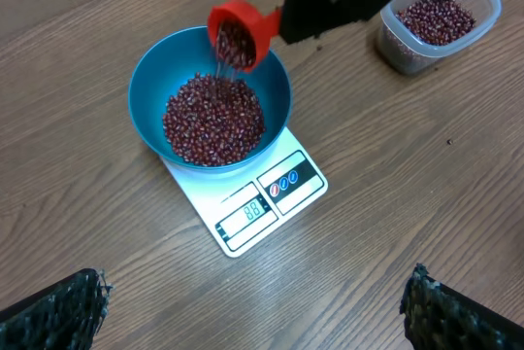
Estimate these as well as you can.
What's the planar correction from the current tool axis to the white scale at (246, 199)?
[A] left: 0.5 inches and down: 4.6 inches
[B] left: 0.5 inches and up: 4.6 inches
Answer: A
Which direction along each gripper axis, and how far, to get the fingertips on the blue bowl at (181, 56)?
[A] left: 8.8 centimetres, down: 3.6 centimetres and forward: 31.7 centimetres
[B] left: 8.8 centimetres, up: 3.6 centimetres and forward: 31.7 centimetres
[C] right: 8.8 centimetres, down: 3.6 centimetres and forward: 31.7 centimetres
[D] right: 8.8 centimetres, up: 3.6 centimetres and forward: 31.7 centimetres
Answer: B
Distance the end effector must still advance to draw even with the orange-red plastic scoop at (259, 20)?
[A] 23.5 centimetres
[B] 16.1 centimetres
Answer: A
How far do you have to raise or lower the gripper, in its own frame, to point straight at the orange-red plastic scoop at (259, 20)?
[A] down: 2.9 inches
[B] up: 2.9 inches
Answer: B
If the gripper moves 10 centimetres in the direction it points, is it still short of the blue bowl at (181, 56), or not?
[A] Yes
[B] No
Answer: A
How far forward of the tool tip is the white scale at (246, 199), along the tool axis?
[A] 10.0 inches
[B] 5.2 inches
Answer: A
